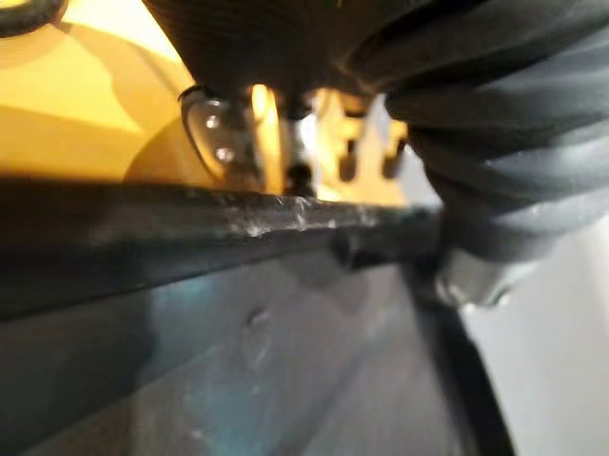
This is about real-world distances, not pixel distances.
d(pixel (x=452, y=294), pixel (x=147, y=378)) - 0.092 meters
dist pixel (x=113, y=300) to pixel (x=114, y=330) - 0.007 meters
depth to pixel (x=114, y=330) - 0.069 meters
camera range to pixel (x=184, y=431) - 0.077 meters
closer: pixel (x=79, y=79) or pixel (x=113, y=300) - Pixel (x=113, y=300)
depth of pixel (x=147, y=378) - 0.072 meters
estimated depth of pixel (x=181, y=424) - 0.076 meters
